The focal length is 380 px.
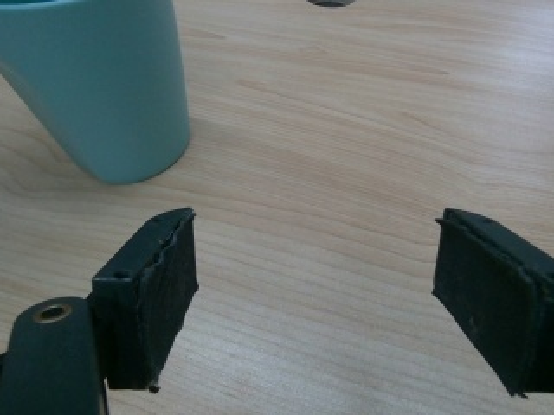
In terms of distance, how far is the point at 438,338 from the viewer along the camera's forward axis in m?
0.155

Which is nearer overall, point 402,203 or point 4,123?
point 402,203

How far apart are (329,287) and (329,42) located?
21.2 centimetres

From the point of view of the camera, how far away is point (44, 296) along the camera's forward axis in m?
0.171

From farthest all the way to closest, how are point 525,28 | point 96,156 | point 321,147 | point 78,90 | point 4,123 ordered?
point 525,28
point 4,123
point 321,147
point 96,156
point 78,90

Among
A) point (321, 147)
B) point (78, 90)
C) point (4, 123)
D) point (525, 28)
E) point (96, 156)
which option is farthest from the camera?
point (525, 28)

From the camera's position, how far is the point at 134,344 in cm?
6.8

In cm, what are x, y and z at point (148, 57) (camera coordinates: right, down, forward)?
(-5.6, -6.5, 16.4)

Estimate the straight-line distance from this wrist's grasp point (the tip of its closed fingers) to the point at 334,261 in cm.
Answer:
7.1

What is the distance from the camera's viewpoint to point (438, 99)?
25.2 cm

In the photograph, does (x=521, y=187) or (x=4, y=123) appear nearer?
(x=521, y=187)

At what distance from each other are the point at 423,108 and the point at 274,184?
118 millimetres

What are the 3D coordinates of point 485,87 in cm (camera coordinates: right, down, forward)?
(14.6, -8.4, 25.9)

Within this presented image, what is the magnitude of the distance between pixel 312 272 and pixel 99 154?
12.2 cm

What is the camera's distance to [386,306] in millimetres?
164

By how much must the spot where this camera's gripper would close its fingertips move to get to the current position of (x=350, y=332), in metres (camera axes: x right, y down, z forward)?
(0.020, 0.046, 0.046)

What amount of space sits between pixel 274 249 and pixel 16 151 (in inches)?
6.80

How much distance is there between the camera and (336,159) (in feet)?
0.719

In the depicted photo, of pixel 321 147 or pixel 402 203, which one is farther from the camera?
pixel 321 147

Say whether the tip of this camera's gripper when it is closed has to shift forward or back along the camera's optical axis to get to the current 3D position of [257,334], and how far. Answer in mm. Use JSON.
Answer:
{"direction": "forward", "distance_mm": 46}

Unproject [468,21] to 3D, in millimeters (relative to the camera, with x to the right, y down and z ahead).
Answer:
(163, -159, 316)

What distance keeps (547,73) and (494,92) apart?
5.2cm

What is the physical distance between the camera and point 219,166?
21.8 cm

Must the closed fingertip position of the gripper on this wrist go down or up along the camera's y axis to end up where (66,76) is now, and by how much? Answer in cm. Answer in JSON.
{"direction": "up", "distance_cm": 5.9}

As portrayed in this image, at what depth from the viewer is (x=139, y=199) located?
0.671 ft

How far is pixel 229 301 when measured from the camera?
168 millimetres

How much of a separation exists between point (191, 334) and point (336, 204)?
0.096 m
